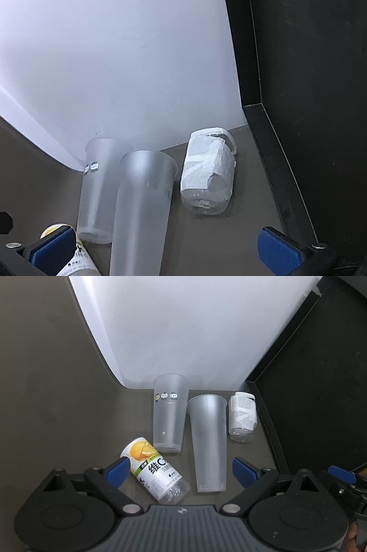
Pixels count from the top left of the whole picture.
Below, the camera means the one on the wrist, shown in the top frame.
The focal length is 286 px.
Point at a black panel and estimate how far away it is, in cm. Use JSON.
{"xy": [350, 79], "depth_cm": 15.0}
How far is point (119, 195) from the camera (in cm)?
37.4
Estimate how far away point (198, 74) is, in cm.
42.2
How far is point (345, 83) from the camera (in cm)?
15.8
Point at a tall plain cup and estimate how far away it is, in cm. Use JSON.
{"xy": [141, 224], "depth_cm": 33.1}
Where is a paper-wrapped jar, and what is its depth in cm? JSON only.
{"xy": [208, 179], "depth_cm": 33.2}
